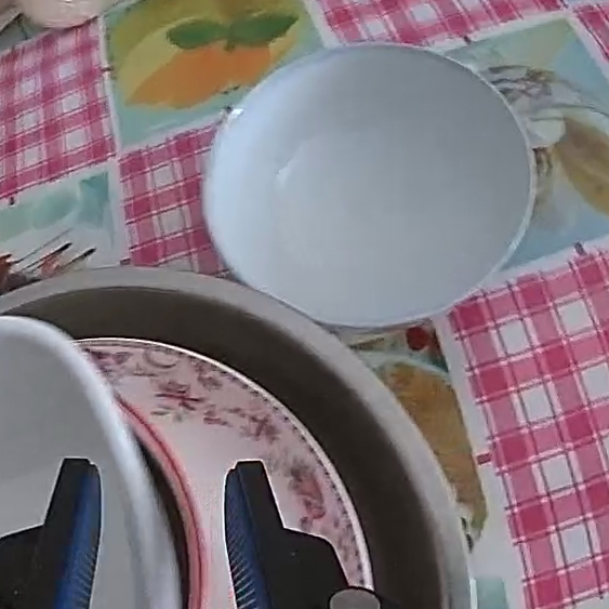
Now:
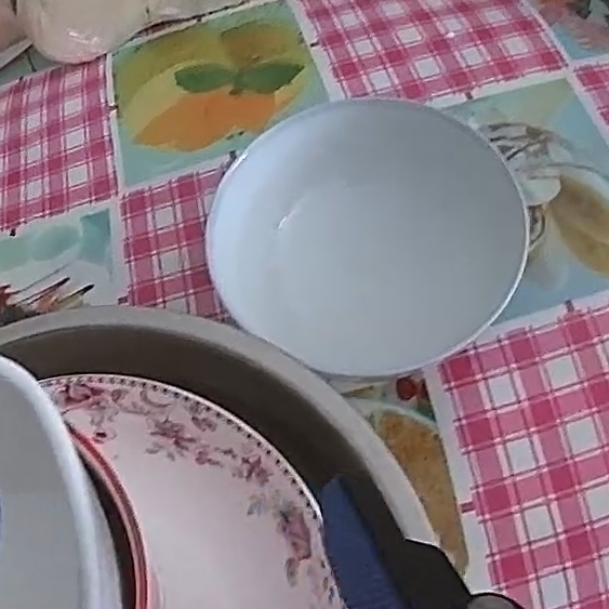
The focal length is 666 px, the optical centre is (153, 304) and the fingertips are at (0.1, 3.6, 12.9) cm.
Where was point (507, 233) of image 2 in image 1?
[512, 176]
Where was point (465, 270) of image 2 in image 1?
[470, 215]
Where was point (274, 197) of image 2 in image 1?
[273, 149]
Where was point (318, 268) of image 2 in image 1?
[321, 218]
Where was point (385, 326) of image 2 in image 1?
[392, 274]
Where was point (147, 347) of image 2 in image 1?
[151, 308]
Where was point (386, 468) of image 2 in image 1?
[398, 422]
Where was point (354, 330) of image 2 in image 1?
[360, 279]
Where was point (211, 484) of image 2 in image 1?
[220, 444]
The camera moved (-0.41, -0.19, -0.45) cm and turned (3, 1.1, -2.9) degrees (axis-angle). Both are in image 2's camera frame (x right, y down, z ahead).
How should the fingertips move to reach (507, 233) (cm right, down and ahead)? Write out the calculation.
In image 1: (512, 176)
Lens distortion: too large to triangulate
Estimated depth ≈ 20.2 cm
Right of the camera ≈ 12.0 cm
Down from the camera ≈ -2.4 cm
From the fingertips = (right, down, depth) - fingertips = (12.0, -2.4, 20.2) - (0.1, 3.6, 12.9) = (11.9, -6.0, 7.3) cm
Between the fingers? no
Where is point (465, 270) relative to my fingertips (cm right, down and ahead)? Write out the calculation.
In image 1: (470, 215)
Lens distortion: too large to triangulate
Estimated depth ≈ 21.7 cm
Right of the camera ≈ 11.0 cm
Down from the camera ≈ -1.2 cm
From the fingertips = (right, down, depth) - fingertips = (11.0, -1.2, 21.7) - (0.1, 3.6, 12.9) = (10.9, -4.8, 8.8) cm
Between the fingers? no
